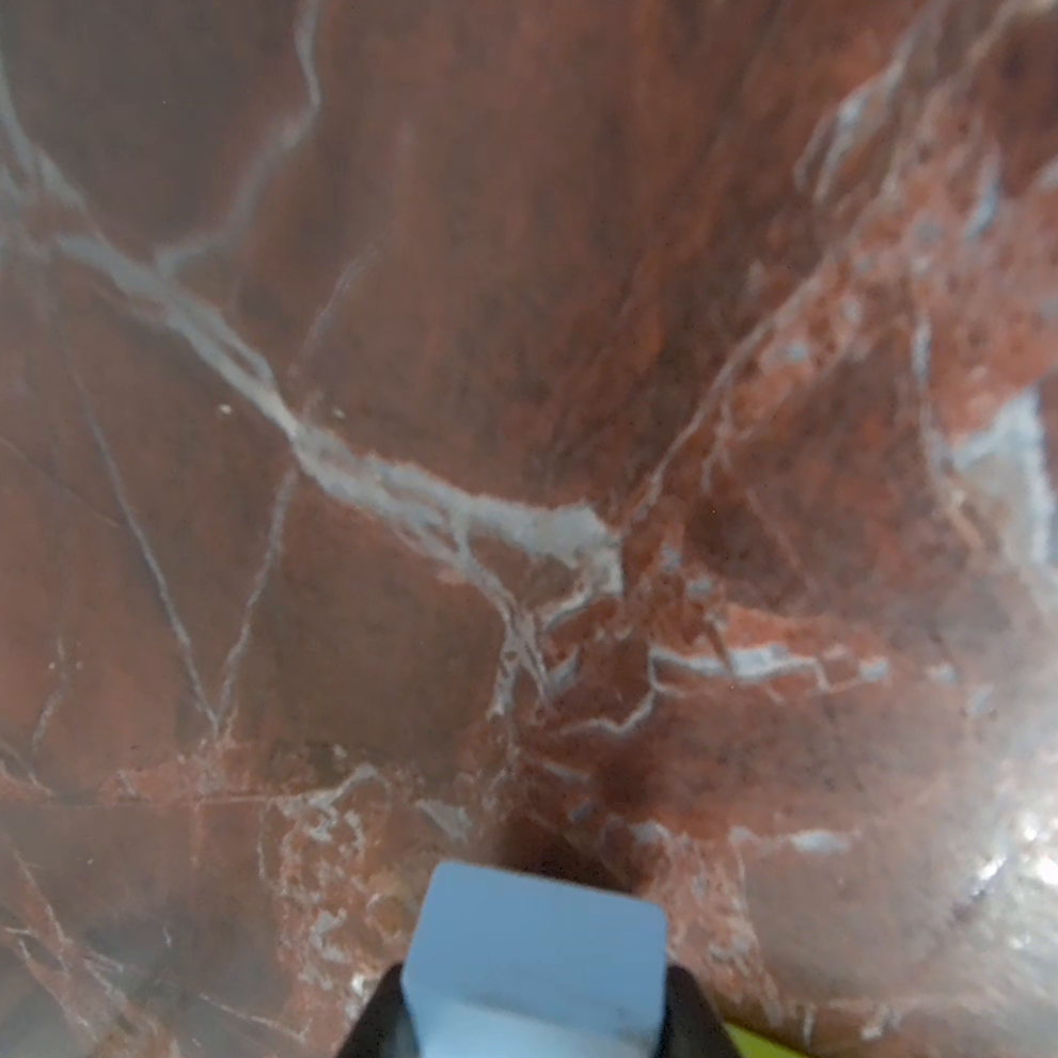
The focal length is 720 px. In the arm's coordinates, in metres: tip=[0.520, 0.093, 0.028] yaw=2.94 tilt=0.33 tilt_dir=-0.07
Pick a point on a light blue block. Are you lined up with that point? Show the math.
Light blue block: at (540, 937)
Where the gripper would land: (536, 994)
Gap right in the picture ≈ 0.002 m
Gap up in the picture ≈ 0.017 m
Picture right, in the arm's axes = (cos(yaw), sin(yaw)) = (cos(2.94), sin(2.94)) = (-0.980, 0.200)
Picture up, in the arm's axes = (-sin(yaw), cos(yaw)) = (-0.200, -0.980)
Move = gap right × picture right + gap up × picture up = 0.002 × (-0.980, 0.200) + 0.017 × (-0.200, -0.980) = (-0.005, -0.016) m
Target = tip + move = (0.520, 0.093) + (-0.005, -0.016) = (0.515, 0.077) m
Length of the move = √((-0.005)² + (-0.016)²) = 0.017 m
Lined up (within 0.02 m)? 0.017 < 0.02, so yes
